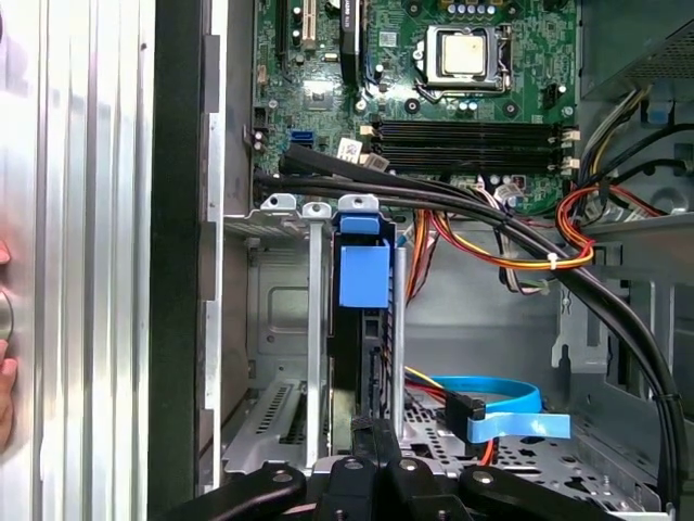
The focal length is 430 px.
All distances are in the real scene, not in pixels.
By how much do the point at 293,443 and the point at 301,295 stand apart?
0.14m

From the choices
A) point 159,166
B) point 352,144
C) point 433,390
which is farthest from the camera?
point 352,144

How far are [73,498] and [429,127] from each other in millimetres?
405

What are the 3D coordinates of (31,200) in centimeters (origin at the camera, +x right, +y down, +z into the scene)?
(-25.6, -5.3, 34.4)

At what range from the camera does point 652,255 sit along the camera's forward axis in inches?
9.45

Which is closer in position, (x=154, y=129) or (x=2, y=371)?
(x=154, y=129)

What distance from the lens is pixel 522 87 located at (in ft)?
1.06

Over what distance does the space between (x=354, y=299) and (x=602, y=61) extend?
0.897 feet

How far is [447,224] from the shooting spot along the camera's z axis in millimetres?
264

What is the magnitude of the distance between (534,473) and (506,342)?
127 mm

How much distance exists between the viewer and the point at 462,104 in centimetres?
32.1

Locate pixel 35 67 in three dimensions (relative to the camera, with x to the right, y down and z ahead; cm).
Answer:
(-25.2, -16.0, 34.2)

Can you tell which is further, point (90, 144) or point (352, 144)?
point (90, 144)

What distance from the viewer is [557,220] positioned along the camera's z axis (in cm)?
29.0

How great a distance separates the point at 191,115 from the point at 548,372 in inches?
12.39

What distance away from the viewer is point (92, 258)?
34.4 cm

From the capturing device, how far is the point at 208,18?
0.17m

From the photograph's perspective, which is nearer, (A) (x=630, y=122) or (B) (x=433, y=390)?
(B) (x=433, y=390)

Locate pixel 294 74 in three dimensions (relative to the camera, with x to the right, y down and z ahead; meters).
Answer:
(-0.040, -0.144, 0.322)

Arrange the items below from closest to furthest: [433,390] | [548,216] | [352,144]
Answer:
[433,390] → [352,144] → [548,216]

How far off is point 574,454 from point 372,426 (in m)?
0.17

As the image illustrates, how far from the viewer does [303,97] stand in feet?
1.05

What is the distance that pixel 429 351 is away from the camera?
1.109ft
